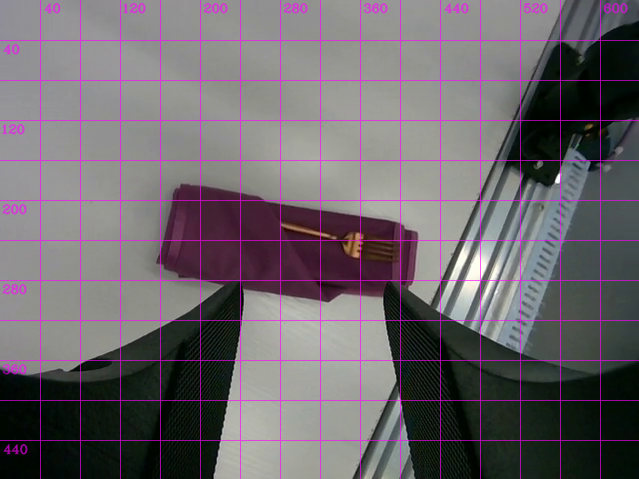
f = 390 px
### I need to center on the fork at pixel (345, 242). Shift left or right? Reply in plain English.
To grasp the fork at pixel (345, 242), the jaws have to slide right.

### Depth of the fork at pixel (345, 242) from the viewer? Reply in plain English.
Measured from the camera, the fork at pixel (345, 242) is 40.8 cm away.

